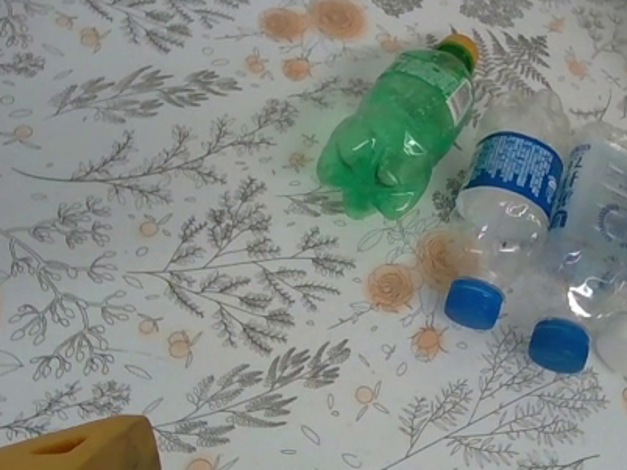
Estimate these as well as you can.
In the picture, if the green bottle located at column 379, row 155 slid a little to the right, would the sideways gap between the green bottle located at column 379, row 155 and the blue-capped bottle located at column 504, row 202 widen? no
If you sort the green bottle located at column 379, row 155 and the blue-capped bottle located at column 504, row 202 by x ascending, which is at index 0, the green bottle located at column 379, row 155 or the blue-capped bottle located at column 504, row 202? the green bottle
